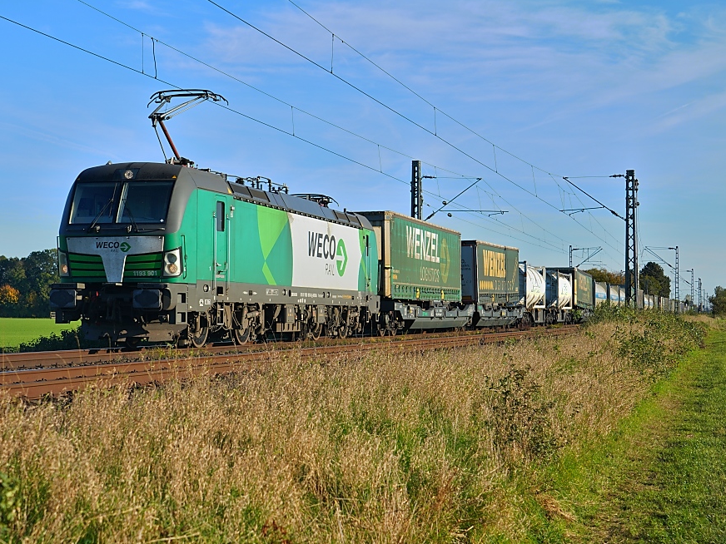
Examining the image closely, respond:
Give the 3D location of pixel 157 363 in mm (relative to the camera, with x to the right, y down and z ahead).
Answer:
(-3273, 1454, 12663)

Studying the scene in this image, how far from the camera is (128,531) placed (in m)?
4.33

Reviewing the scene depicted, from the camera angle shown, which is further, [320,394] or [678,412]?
[678,412]

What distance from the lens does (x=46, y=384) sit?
424 inches

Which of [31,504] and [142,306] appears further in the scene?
[142,306]

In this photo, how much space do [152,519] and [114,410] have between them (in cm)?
200

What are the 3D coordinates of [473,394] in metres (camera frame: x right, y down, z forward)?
(1.42, 1.58, 10.46)

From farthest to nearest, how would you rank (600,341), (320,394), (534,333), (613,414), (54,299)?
(534,333), (600,341), (54,299), (613,414), (320,394)

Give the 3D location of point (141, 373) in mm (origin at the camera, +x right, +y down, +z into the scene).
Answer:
(-3137, 1448, 11261)

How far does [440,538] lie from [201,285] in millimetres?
11086

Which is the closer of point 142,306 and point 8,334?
point 142,306

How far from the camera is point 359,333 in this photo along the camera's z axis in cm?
2625

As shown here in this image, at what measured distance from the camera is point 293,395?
28.3 ft

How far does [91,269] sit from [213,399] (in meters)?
9.47

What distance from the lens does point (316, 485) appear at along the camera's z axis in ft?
20.2

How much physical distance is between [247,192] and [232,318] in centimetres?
304

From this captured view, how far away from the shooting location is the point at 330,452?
6555mm

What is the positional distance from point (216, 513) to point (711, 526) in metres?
5.38

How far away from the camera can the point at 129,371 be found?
12049 millimetres

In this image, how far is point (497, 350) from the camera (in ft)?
54.3

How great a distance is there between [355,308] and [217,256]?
350 inches

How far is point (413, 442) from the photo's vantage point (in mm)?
8035

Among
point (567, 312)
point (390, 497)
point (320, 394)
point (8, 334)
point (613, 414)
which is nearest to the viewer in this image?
point (390, 497)
